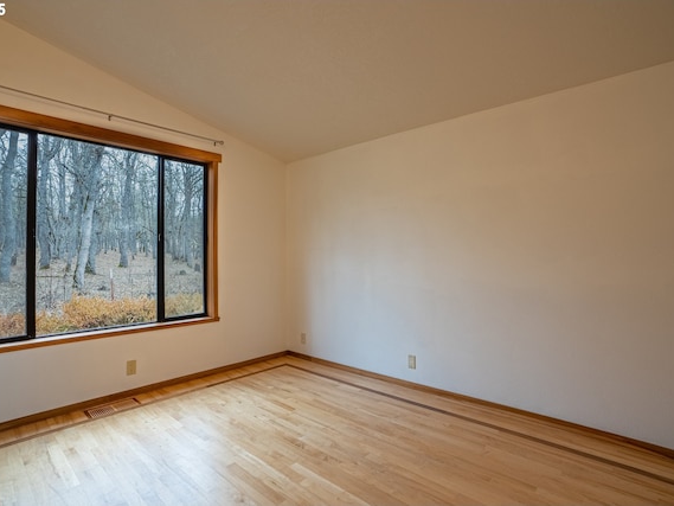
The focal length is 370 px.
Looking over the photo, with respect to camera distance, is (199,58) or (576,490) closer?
(576,490)

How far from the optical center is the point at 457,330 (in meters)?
3.22

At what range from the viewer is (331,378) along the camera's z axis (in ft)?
12.4

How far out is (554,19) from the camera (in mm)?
2094

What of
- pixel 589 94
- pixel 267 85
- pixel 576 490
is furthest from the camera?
pixel 267 85

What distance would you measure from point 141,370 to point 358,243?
2.43 m

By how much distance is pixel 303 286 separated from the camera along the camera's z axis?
4540 millimetres

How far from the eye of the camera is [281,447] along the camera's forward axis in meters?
2.41

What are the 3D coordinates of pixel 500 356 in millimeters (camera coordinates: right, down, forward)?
(1314, 831, 2987)

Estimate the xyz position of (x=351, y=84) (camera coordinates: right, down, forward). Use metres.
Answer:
(0.11, -1.35, 2.95)

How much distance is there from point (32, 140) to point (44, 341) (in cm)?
158

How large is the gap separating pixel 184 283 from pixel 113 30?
89.3 inches

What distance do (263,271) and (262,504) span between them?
2.83 metres

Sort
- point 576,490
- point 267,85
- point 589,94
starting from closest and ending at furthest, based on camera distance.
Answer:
1. point 576,490
2. point 589,94
3. point 267,85

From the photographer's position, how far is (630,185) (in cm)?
245

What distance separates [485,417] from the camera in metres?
2.85

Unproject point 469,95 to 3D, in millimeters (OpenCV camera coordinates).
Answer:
(1031, -1226, 2885)

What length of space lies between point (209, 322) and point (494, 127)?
328 cm

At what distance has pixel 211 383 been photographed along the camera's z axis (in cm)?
360

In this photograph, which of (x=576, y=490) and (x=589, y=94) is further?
(x=589, y=94)

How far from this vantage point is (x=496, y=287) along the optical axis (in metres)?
3.01

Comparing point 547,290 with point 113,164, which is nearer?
point 547,290

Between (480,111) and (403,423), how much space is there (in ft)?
8.43
